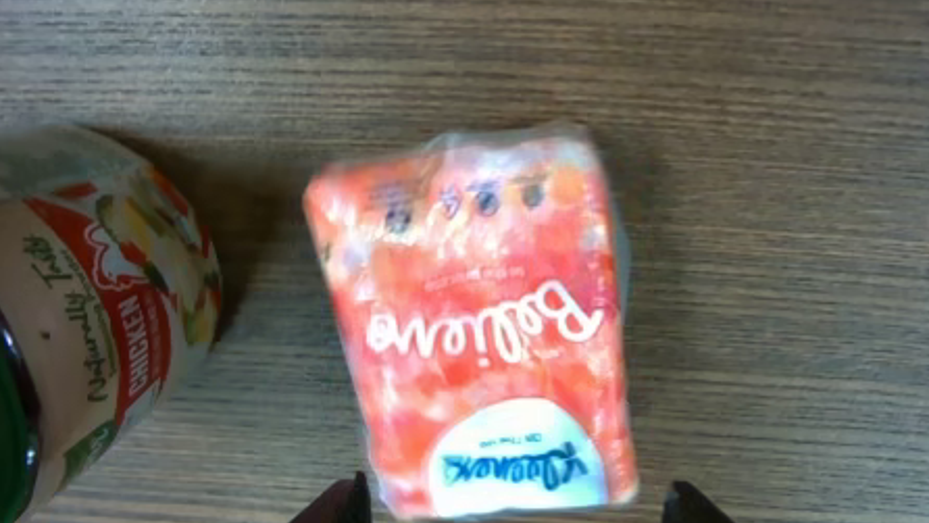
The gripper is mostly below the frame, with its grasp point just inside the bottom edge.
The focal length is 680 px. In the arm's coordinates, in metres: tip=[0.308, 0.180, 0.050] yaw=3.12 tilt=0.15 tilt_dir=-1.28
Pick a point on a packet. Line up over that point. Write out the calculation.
Packet: at (467, 234)
Where the gripper would land: (516, 470)
Error right in the picture ≈ -0.008 m
Error up in the picture ≈ 0.036 m
Picture right, in the arm's axes = (cos(yaw), sin(yaw)) = (cos(3.12), sin(3.12)) = (-1.000, 0.022)
Picture up, in the arm's axes = (-sin(yaw), cos(yaw)) = (-0.022, -1.000)
Move = error right × picture right + error up × picture up = -0.008 × (-1.000, 0.022) + 0.036 × (-0.022, -1.000) = (0.007, -0.036) m
New position = tip + move = (0.308, 0.180) + (0.007, -0.036) = (0.315, 0.144) m
Distance to move = √(0.007² + (-0.036)²) = 0.037 m
Lined up already (within 0.02 m)? 0.037 ≥ 0.02, so no
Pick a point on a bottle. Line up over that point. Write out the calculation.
Bottle: at (36, 267)
Where the gripper would land: (516, 470)
Error right in the picture ≈ -0.072 m
Error up in the picture ≈ 0.031 m
Picture right, in the arm's axes = (cos(yaw), sin(yaw)) = (cos(3.12), sin(3.12)) = (-1.000, 0.022)
Picture up, in the arm's axes = (-sin(yaw), cos(yaw)) = (-0.022, -1.000)
Move = error right × picture right + error up × picture up = -0.072 × (-1.000, 0.022) + 0.031 × (-0.022, -1.000) = (0.071, -0.033) m
New position = tip + move = (0.308, 0.180) + (0.071, -0.033) = (0.379, 0.147) m
Distance to move = √(0.071² + (-0.033)²) = 0.078 m
Lined up already (within 0.02 m)? 0.078 ≥ 0.02, so no
